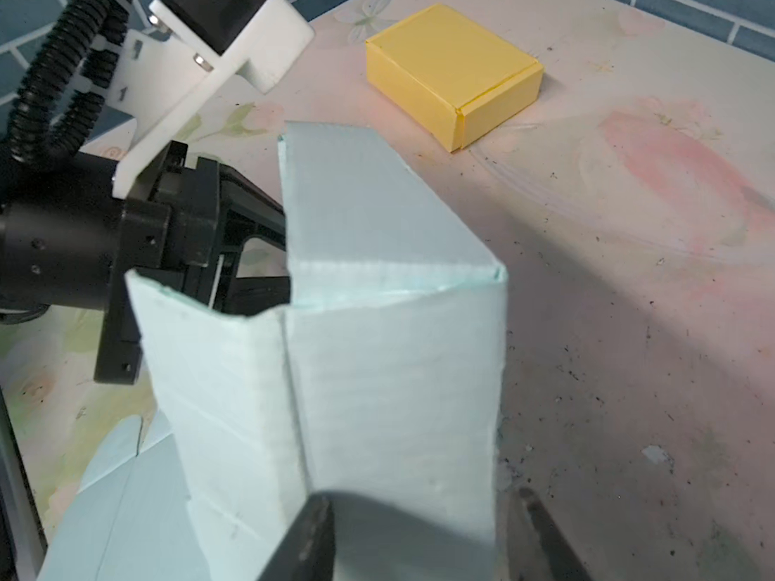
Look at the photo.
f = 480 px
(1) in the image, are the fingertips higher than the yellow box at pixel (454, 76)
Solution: no
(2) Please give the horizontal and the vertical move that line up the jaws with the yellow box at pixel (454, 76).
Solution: 4.6cm right and 1.8cm up
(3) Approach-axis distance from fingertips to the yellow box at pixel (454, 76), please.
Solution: approximately 40.7cm
